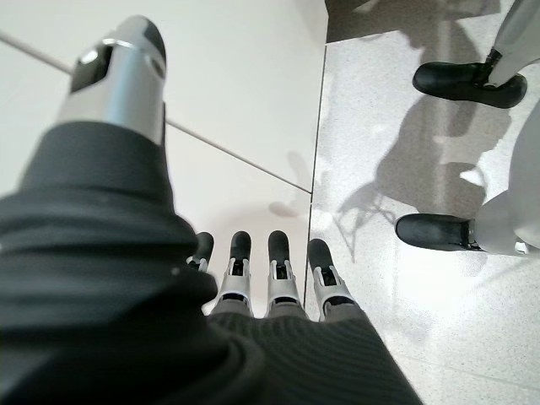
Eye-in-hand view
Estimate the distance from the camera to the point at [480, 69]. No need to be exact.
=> 49 cm, roughly.
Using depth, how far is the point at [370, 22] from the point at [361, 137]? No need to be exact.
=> Roughly 28 cm.
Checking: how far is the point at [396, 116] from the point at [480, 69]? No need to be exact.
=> 15 cm or so.
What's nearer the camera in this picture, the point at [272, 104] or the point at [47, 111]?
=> The closer one is the point at [47, 111].
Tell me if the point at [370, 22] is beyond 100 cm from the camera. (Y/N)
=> N.
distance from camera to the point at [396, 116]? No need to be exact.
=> Its depth is about 59 cm.
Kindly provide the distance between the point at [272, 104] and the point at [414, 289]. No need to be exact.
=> My estimate is 46 cm.
